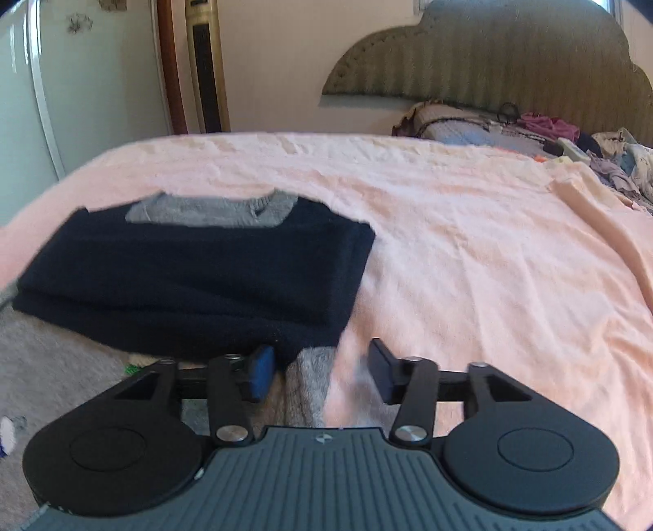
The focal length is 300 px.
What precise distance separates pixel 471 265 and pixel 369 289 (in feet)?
0.293

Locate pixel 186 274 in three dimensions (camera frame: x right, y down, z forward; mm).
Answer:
(-101, 1, 209)

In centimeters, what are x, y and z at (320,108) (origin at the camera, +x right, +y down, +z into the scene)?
(-1.2, -70.2, 116.2)

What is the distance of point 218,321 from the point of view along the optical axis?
0.171 meters

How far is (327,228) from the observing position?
0.234 metres

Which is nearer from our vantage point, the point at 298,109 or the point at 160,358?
the point at 160,358

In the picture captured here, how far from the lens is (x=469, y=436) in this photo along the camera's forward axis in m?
0.052

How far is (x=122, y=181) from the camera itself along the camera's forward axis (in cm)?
40.8

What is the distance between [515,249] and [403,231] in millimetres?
108

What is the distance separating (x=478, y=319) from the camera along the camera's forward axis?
0.180m

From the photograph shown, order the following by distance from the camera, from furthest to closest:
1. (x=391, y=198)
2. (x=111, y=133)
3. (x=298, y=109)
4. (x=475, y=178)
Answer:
(x=298, y=109), (x=111, y=133), (x=475, y=178), (x=391, y=198)

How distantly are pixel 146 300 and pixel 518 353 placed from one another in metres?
0.252

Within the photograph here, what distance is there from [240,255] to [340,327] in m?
0.096

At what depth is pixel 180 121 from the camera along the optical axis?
1.253 meters

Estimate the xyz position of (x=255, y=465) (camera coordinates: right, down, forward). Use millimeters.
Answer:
(-13, 36, 47)

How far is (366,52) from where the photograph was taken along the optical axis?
95.4cm

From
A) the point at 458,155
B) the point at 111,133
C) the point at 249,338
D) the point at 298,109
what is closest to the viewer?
the point at 249,338

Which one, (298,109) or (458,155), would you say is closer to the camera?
(458,155)

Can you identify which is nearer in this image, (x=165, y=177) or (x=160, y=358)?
(x=160, y=358)

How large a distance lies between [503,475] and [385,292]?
166 millimetres

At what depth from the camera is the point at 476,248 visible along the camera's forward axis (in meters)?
0.240

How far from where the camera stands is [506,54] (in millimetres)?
809

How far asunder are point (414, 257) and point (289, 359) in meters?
0.132
